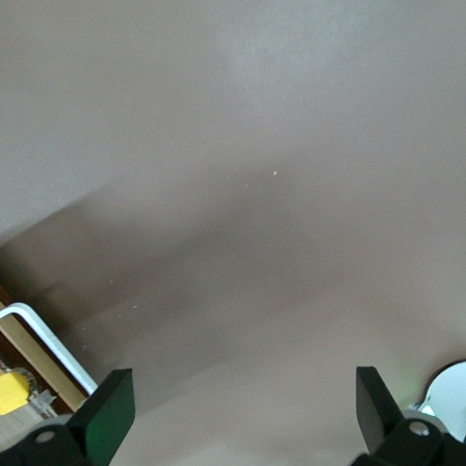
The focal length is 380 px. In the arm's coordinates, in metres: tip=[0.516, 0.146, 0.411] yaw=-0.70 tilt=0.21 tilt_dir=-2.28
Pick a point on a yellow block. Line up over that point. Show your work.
Yellow block: pixel (4, 391)
Going straight down, the gripper lands at: (260, 187)
Error right in the picture ~ -0.312 m
Error up in the picture ~ -0.212 m
Picture right, in the arm's axes = (cos(yaw), sin(yaw)) = (cos(-0.70), sin(-0.70)) = (0.765, -0.644)
Picture up, in the arm's axes = (-sin(yaw), cos(yaw)) = (0.644, 0.765)
Move = error right * picture right + error up * picture up = -0.312 * (0.765, -0.644) + (-0.212) * (0.644, 0.765) = (-0.375, 0.039) m
Target = tip + move = (0.516, 0.146) + (-0.375, 0.039) = (0.141, 0.185) m
Length of the move = sqrt((-0.375)**2 + 0.039**2) = 0.377 m
Lined up already (within 0.02 m)? 0.377 >= 0.02, so no
